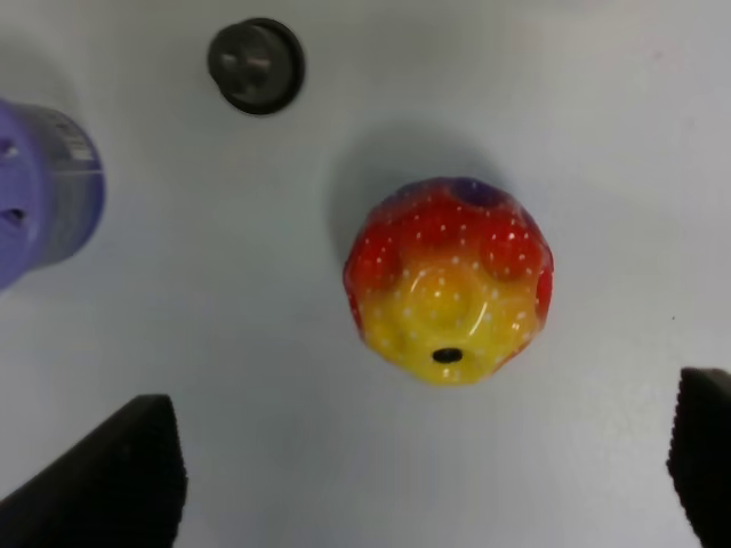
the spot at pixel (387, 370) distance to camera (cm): 27.0
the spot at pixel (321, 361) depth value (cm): 27.2
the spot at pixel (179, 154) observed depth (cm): 27.1
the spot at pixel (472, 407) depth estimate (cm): 26.8
